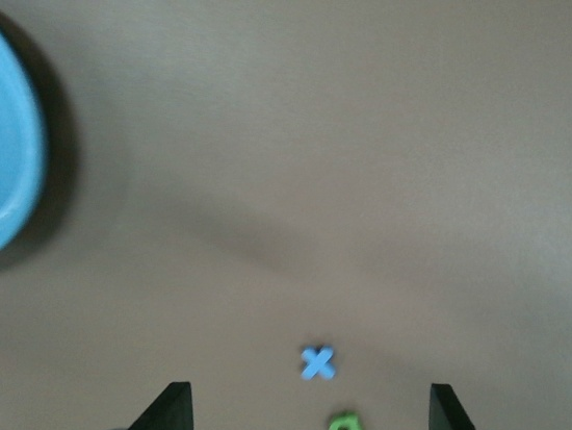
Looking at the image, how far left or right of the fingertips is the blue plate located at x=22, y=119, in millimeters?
left by 195
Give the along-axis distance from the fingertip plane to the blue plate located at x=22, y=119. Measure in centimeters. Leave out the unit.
11.0
